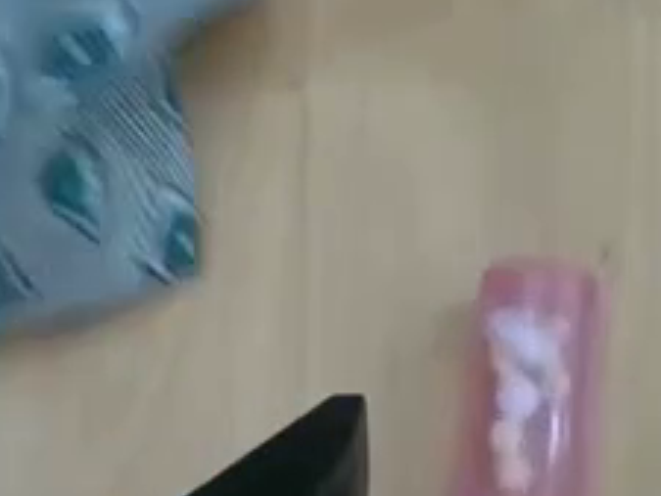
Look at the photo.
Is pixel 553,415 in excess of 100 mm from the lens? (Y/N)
Y

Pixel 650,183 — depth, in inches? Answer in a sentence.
Along the camera's viewing axis, pixel 650,183 is 7.1 in out.

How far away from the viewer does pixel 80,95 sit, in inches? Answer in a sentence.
The depth of pixel 80,95 is 6.2 in.

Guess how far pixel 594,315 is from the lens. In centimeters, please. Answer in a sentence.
In camera coordinates, pixel 594,315 has a depth of 17.0 cm.

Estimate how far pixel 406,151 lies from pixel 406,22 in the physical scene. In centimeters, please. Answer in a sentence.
Pixel 406,22 and pixel 406,151 sit about 2.9 cm from each other.

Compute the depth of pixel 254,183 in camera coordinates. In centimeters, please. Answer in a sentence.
Relative to the camera, pixel 254,183 sits at a depth of 18.4 cm.

